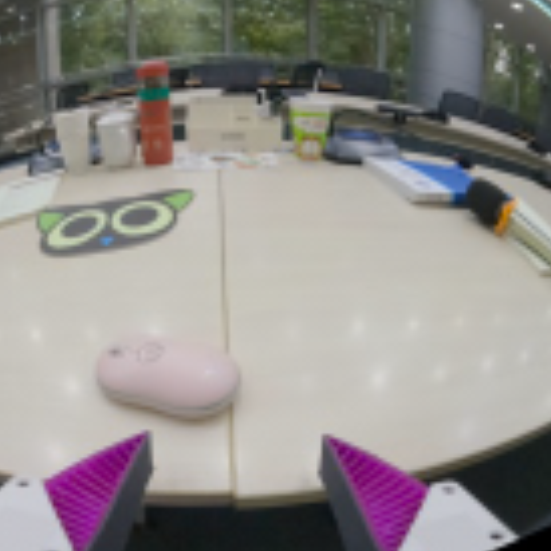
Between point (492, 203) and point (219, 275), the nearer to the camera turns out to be point (219, 275).
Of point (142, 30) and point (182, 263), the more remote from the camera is point (142, 30).
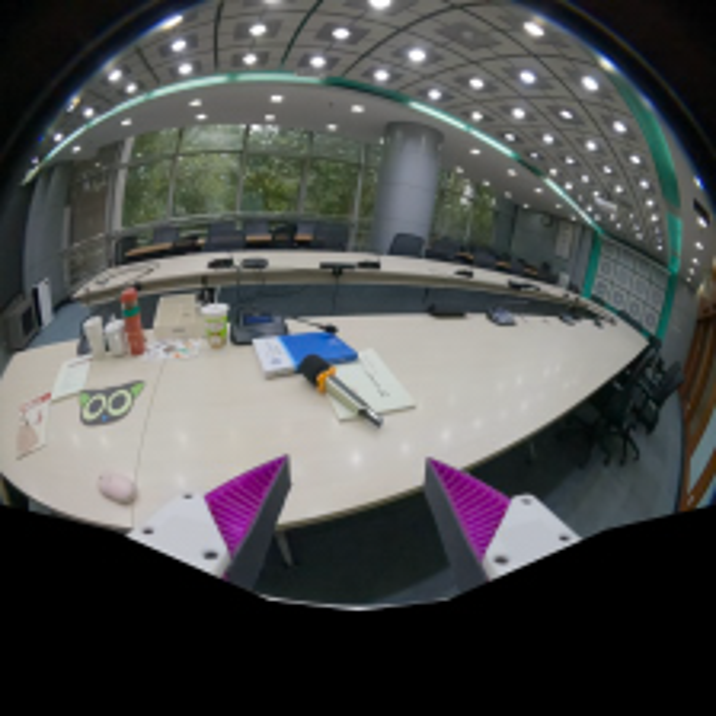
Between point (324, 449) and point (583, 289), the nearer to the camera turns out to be point (324, 449).
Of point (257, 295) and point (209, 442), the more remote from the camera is point (257, 295).
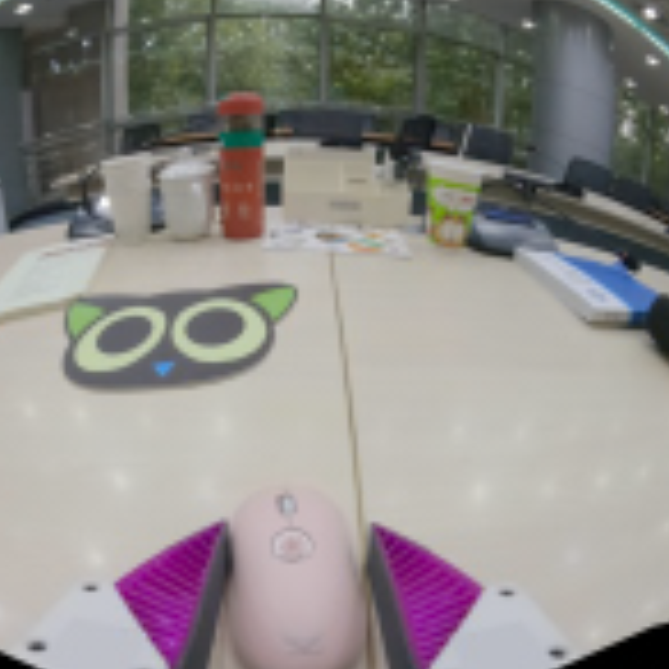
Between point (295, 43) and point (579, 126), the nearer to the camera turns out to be point (579, 126).
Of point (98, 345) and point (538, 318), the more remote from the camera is point (538, 318).
